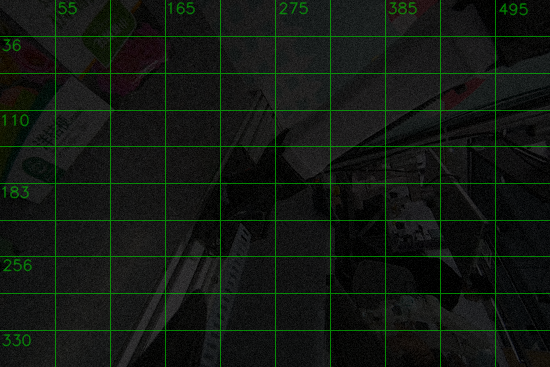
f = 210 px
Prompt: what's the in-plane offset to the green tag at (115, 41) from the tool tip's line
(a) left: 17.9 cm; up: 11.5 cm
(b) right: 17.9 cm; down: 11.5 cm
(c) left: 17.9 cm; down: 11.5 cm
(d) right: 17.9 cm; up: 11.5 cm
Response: a

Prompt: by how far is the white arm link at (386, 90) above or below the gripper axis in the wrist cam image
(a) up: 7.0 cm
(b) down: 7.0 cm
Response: a

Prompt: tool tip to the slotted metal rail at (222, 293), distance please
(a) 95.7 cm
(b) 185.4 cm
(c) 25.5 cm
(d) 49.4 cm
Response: c

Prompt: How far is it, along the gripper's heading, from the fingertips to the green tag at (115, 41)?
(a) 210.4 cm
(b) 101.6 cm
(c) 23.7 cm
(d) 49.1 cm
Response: c

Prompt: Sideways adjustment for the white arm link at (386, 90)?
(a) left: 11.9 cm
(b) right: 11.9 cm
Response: b

